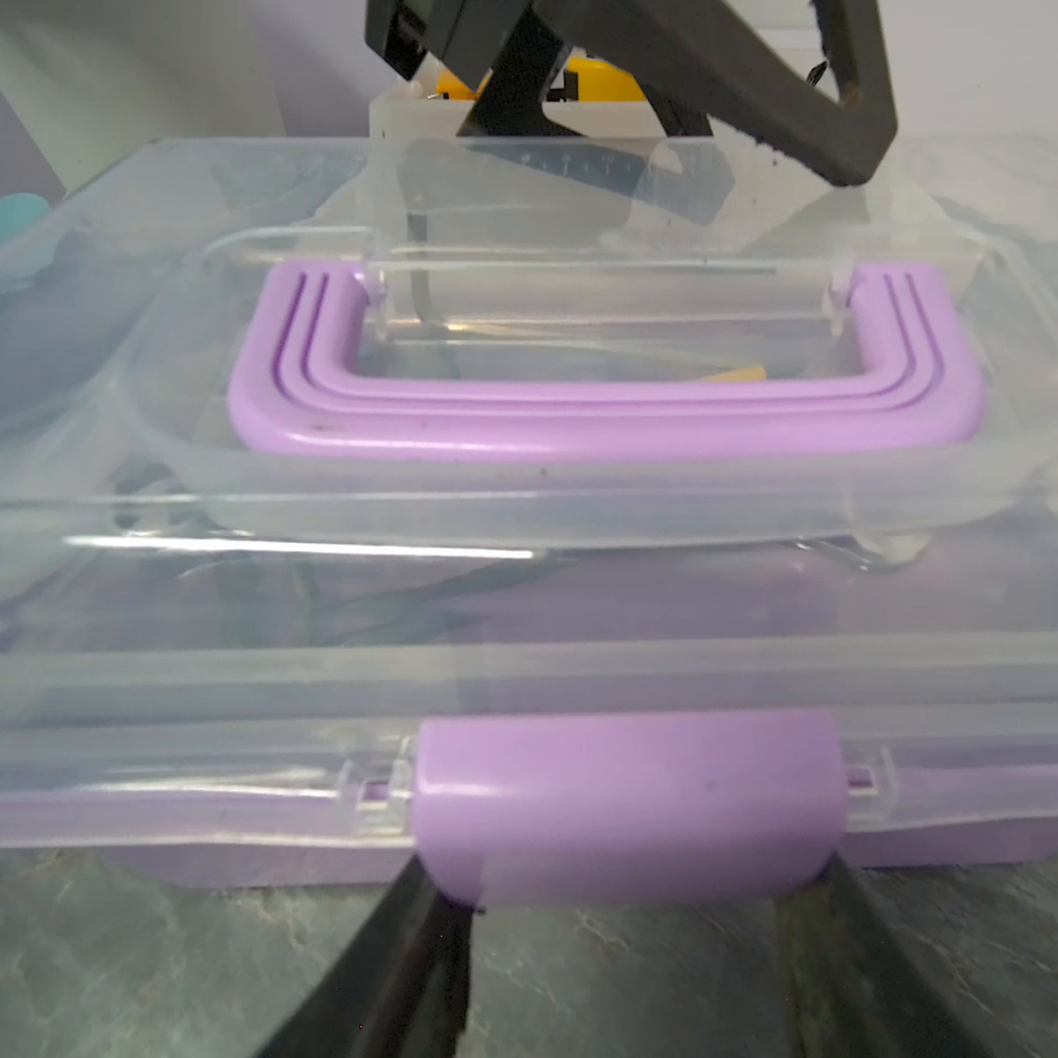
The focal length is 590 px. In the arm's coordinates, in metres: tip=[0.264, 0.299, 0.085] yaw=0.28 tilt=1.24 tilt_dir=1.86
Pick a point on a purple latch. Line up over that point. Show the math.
Purple latch: pixel (625, 796)
Going straight down, the gripper lands at: (615, 856)
Offset right in the image ≈ 0.002 m
Offset up in the image ≈ -0.006 m, ignoring height (the point only appears above the landing spot because of the viewpoint)
Image right, in the arm's axes = (cos(yaw), sin(yaw)) = (cos(0.28), sin(0.28)) = (0.961, 0.276)
Image up, in the arm's axes = (-sin(yaw), cos(yaw)) = (-0.276, 0.961)
Move = offset right × image right + offset up × image up = 0.002 × (0.961, 0.276) + (-0.006) × (-0.276, 0.961) = (0.004, -0.005) m
Target = tip + move = (0.264, 0.299) + (0.004, -0.005) = (0.268, 0.294) m
Length of the move = √(0.004² + (-0.005)²) = 0.006 m
Lined up before the move (within 0.02 m)? 0.006 < 0.02, so yes
